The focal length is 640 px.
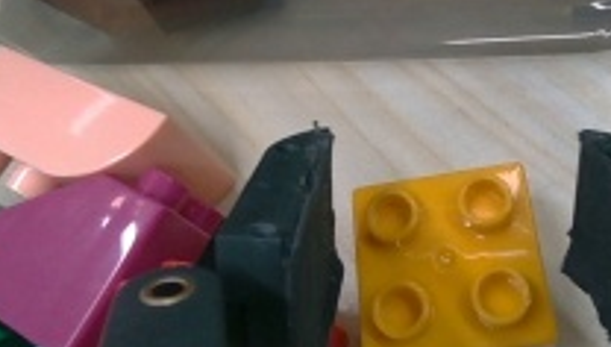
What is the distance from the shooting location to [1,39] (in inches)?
6.48

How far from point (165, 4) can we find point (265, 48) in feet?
0.08

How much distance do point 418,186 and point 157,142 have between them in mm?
52

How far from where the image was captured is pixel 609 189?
78 mm

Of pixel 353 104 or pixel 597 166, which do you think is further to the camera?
pixel 353 104

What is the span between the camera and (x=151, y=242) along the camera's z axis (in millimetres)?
114

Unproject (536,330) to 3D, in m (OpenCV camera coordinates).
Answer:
(0.032, 0.022, 0.086)

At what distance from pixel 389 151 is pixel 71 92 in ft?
0.21

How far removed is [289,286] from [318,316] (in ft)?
0.04

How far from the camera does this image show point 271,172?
0.09 meters

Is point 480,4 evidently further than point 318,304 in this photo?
Yes

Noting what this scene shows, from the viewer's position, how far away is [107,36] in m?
0.16

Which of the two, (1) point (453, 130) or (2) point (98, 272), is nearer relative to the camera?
(2) point (98, 272)

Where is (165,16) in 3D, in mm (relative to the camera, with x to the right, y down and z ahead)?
(-31, -36, 150)

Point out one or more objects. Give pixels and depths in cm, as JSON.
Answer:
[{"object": "yellow brick", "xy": [453, 266], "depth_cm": 9.2}]

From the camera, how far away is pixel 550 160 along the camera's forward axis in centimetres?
12.7

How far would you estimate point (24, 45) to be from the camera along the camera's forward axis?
0.548 feet

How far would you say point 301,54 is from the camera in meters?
0.15
